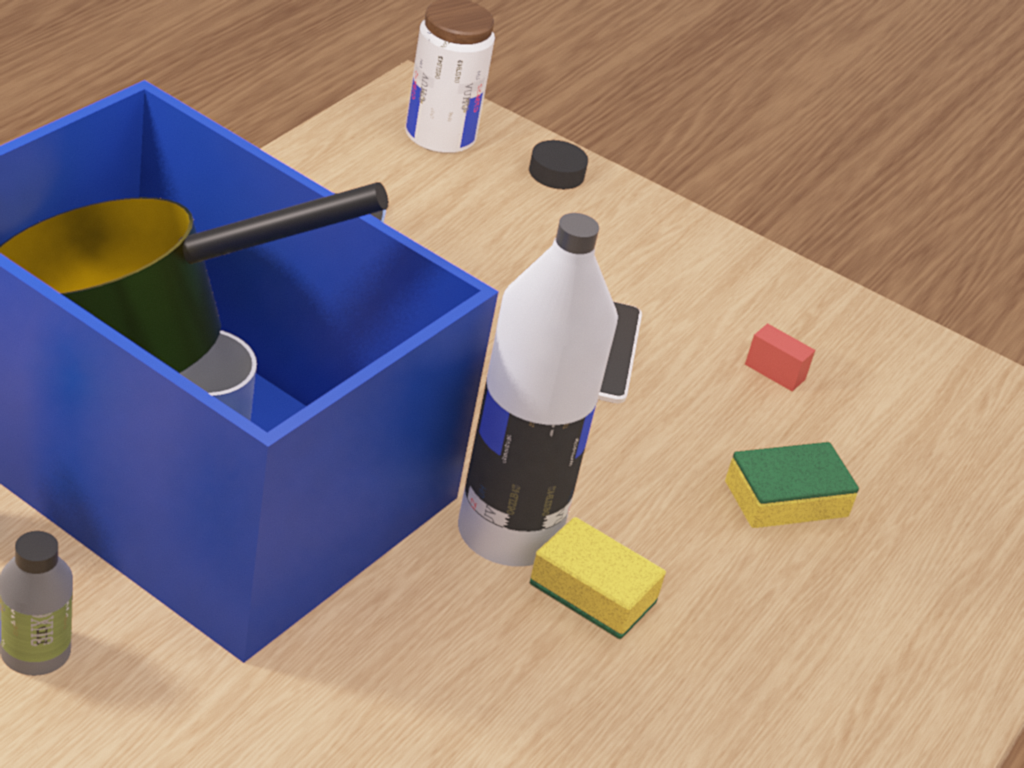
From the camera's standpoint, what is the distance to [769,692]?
1.518 metres

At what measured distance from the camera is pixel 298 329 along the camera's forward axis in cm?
164.1

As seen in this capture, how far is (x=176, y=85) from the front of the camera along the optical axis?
327.9cm

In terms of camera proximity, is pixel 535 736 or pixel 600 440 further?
pixel 600 440

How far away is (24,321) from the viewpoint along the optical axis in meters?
1.427

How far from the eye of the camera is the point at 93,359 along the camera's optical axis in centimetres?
139.5

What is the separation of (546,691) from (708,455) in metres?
0.332

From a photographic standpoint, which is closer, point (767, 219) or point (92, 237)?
point (92, 237)

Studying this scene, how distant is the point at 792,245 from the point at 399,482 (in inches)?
71.29

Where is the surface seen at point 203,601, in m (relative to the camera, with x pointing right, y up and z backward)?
(-0.230, -0.162, -1.449)

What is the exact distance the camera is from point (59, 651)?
1408 mm

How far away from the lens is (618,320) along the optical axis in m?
1.840

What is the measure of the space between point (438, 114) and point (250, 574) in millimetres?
731

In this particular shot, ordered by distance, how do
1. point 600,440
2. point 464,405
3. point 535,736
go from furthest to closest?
1. point 600,440
2. point 464,405
3. point 535,736

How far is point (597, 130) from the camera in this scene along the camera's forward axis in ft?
11.119

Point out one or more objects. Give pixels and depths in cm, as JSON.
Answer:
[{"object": "bottle", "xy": [36, 606], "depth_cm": 136.5}, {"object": "block", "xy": [779, 357], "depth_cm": 180.4}]

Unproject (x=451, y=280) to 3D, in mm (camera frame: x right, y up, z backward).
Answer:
(-47, 80, -1501)

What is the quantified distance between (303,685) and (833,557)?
480 millimetres
